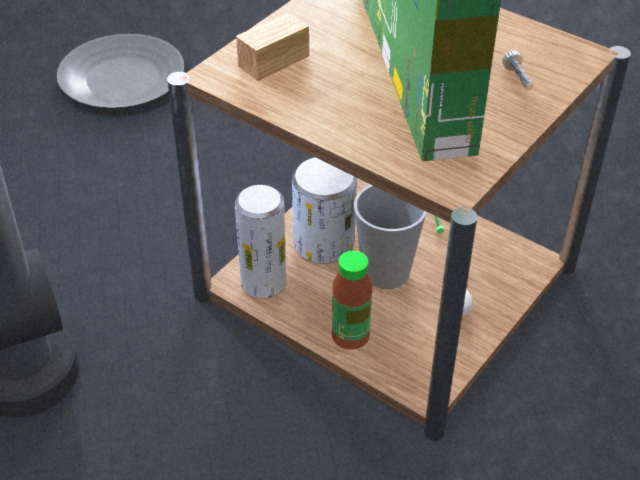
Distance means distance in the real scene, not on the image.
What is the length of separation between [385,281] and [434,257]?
83 millimetres

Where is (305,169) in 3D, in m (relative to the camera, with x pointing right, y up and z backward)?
(-0.017, 0.081, -1.166)

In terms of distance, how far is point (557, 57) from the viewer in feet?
3.303

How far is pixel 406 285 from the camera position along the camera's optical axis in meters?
1.188

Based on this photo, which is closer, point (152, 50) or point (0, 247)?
point (0, 247)

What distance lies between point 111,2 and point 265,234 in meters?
0.727

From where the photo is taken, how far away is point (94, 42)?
1537 mm

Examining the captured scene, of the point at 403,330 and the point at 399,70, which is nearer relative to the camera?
the point at 399,70

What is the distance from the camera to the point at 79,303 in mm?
1187

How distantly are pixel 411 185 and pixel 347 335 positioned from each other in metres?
0.281

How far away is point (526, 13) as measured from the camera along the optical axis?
5.353 feet

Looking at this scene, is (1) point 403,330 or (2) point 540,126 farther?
(1) point 403,330

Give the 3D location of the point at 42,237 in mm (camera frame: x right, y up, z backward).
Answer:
(-344, 3, -1265)

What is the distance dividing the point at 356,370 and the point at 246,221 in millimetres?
199

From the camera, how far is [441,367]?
969mm

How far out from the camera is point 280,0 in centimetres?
165.7

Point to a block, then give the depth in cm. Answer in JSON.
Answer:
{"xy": [272, 46], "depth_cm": 96.4}

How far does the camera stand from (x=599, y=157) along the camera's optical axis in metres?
1.096

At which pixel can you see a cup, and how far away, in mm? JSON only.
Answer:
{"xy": [387, 244], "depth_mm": 1119}
